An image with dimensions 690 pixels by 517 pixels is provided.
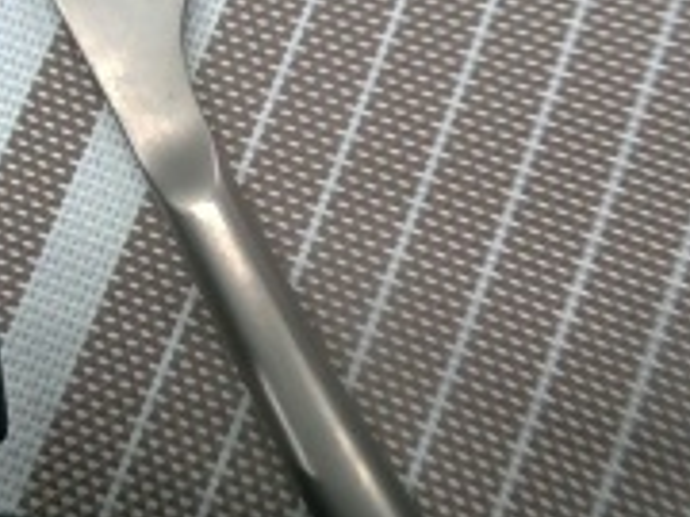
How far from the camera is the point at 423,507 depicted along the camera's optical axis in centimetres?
11.5

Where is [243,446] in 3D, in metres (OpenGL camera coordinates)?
(-0.014, -0.026, -0.117)

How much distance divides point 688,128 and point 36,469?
0.10 meters

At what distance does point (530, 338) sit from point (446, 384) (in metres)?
0.01

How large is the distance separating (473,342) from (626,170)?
0.03 metres

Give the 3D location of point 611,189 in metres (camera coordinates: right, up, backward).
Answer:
(0.038, 0.010, -0.119)

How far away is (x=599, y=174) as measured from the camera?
119 mm

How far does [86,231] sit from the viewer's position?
0.12m

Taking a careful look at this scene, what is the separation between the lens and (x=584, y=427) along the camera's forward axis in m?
0.12

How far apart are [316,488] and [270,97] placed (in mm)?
55

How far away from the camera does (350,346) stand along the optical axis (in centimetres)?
11.8

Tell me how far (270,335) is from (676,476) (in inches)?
2.32

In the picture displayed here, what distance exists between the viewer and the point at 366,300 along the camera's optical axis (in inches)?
4.65

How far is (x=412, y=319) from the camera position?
0.12 m

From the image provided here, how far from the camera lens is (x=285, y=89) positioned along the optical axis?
121mm

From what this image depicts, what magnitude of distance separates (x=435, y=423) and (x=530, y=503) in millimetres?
17

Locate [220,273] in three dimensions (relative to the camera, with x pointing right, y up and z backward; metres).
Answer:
(-0.017, -0.002, -0.117)

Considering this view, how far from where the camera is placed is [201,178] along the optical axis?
118mm
